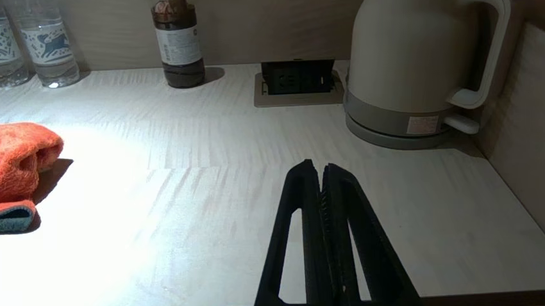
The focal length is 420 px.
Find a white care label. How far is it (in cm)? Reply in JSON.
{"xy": [179, 47], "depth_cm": 61.8}
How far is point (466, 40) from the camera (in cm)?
43.2
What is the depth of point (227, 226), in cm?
40.2
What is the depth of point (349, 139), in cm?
52.3
